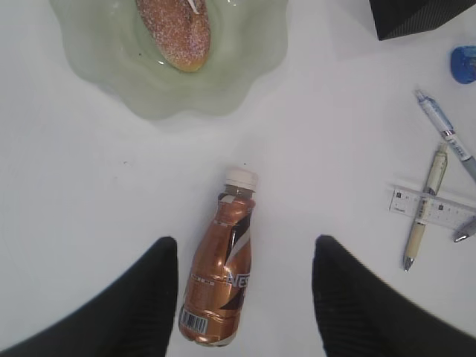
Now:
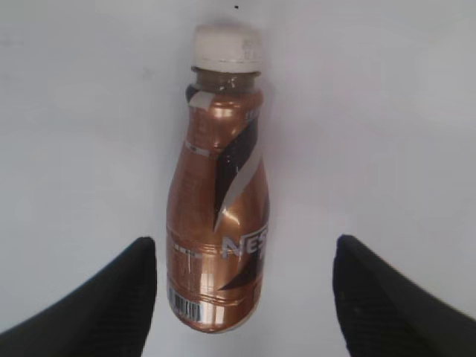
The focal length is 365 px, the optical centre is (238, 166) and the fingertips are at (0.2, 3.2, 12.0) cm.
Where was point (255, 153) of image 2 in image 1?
[248, 232]
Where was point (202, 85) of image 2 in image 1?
[228, 192]
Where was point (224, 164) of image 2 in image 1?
[234, 232]
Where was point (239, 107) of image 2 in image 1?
[245, 204]
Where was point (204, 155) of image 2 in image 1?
[225, 225]
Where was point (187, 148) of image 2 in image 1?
[215, 223]
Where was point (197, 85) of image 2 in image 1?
[226, 192]
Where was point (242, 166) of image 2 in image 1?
[241, 236]
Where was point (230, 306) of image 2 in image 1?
[224, 323]
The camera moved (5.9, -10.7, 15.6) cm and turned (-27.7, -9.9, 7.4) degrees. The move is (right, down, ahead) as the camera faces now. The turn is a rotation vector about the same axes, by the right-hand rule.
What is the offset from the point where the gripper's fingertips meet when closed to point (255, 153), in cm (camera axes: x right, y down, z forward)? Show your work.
In image 1: (248, 232)
Lens distortion: small
Corrected for the turn = (248, 232) rotated by (27.7, 9.9, -7.4) degrees = (311, 44)
Disparity in y = 44 - 153 = -109 px
Pixels from centre = 44 - 166 = -122 px
Depth = (focal length * move down - pixels from centre * move ahead) / disparity = (365 * (-10.7) - (-122) * 15.6) / (-109) = (-3905.5 - (-1903.2)) / (-109) = -2002.3 / (-109) = 18.4 cm
Right of the camera = (x - centre x) * depth / focal length = (255 - 238) * 18.4 / 365 = 0.9 cm
Down from the camera = (y - centre y) * depth / focal length = (153 - 166) * 18.4 / 365 = -0.7 cm
Offset = (right, down, depth) - fingertips = (0.9, -0.7, 18.4) - (0.2, 3.2, 12.0) = (0.7, -3.9, 6.4) cm
If I closed now, would that point be between the fingertips? no
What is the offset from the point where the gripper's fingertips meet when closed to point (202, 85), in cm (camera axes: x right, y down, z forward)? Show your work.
In image 1: (228, 192)
Lens distortion: small
Corrected for the turn = (228, 192) rotated by (27.7, 9.9, -7.4) degrees = (286, 2)
Disparity in x = 286 - 202 = 84 px
Pixels from centre = 286 - 238 = 48 px
Depth = (focal length * move right - pixels from centre * move ahead) / disparity = (365 * 5.9 - 48 * 15.6) / 84 = (2153.5 - 748.8) / 84 = 1404.7 / 84 = 16.7 cm
Right of the camera = (x - centre x) * depth / focal length = (202 - 238) * 16.7 / 365 = -1.6 cm
Down from the camera = (y - centre y) * depth / focal length = (85 - 166) * 16.7 / 365 = -3.7 cm
Offset = (right, down, depth) - fingertips = (-1.6, -3.7, 16.7) - (0.2, 3.2, 12.0) = (-1.8, -6.9, 4.7) cm
If I closed now, would that point be between the fingertips? no
